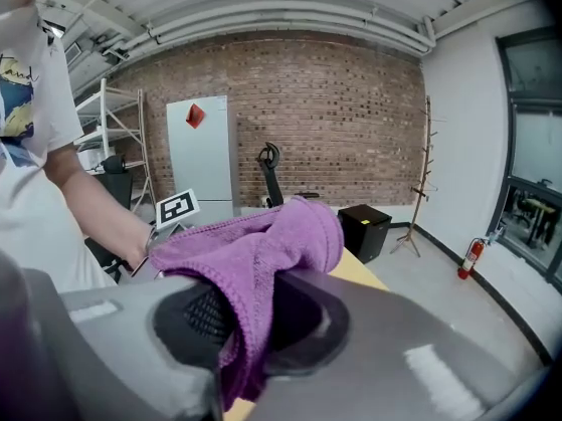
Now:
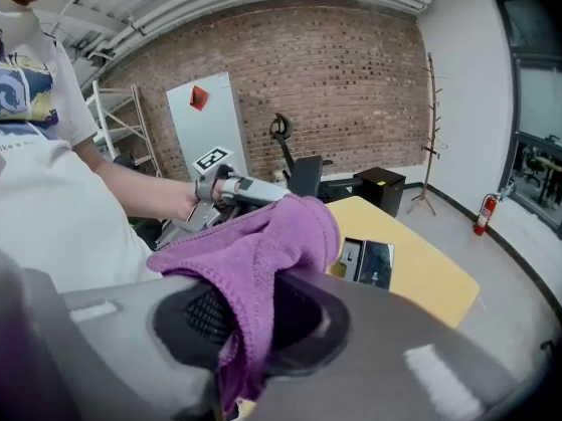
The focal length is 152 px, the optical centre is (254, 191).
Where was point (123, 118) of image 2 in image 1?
[124, 119]
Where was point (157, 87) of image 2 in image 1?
[162, 97]
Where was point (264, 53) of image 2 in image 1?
[268, 81]
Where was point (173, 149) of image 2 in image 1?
[166, 159]
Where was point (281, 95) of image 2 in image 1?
[277, 124]
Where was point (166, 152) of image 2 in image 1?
[159, 160]
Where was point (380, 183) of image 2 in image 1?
[364, 221]
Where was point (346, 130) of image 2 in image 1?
[337, 165]
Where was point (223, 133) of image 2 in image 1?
[214, 153]
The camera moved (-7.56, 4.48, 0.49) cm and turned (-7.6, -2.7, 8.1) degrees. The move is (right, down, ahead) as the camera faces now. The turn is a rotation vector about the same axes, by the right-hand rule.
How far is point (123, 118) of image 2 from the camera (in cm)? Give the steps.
Match in image 1: (124, 119)
Lens distortion: too large to triangulate
Depth ≈ 157.6 cm
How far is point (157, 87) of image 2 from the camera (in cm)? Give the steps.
Match in image 1: (162, 97)
Lens distortion: too large to triangulate
Depth ≈ 144.3 cm
